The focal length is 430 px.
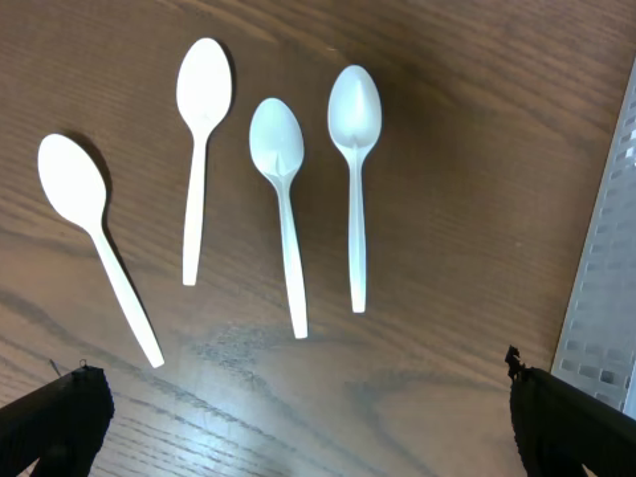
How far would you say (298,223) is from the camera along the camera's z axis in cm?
29.8

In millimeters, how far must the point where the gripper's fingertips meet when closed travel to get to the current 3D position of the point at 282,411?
208

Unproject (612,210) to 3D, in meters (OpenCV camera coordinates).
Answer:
(0.196, -0.019, 0.290)

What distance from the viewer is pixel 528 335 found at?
301 millimetres

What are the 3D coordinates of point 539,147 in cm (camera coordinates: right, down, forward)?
(16.1, -6.6, 31.6)

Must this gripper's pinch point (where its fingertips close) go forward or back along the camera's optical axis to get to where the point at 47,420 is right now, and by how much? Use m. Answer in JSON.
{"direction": "back", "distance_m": 0.022}

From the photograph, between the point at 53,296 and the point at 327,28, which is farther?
the point at 327,28

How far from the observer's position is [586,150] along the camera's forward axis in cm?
31.8

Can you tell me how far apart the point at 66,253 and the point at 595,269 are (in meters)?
0.353

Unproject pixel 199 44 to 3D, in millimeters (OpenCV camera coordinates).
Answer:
(-82, -134, 295)

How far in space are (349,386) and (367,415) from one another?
2.3 cm

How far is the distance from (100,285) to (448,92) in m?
0.280

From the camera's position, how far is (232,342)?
0.942ft

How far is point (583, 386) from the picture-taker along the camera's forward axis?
0.261 m

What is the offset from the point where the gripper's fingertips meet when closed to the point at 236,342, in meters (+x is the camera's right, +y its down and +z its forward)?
(-0.051, 0.036, 0.192)

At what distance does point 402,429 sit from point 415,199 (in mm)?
157

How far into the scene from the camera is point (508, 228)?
308 millimetres

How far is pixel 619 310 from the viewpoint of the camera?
25.1 centimetres

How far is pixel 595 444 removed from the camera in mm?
69

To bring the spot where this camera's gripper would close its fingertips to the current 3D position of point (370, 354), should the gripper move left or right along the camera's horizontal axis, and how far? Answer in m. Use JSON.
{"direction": "right", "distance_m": 0.039}

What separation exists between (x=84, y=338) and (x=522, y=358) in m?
0.298

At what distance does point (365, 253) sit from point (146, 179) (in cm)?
15.9

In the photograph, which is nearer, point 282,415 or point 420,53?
point 282,415

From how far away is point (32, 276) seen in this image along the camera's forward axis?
11.10 inches
